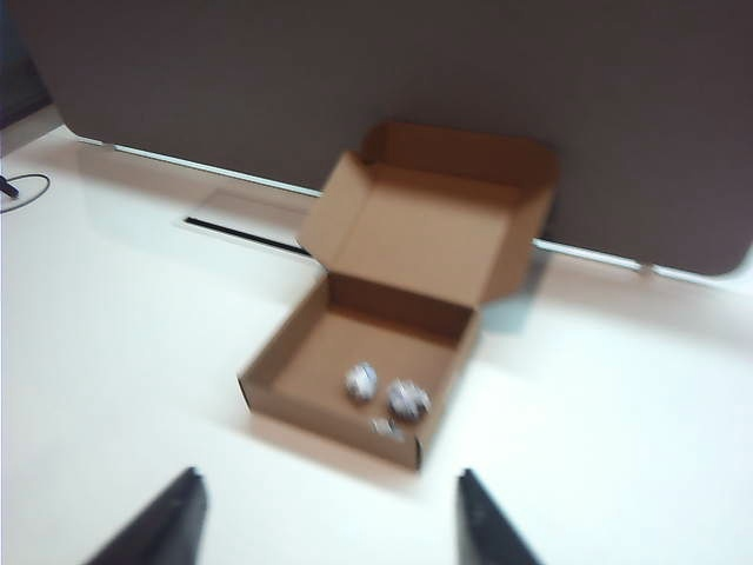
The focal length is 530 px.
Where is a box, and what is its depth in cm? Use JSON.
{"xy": [421, 224], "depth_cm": 67.7}
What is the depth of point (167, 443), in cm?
56.9
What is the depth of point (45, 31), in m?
0.90
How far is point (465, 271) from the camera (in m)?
0.63
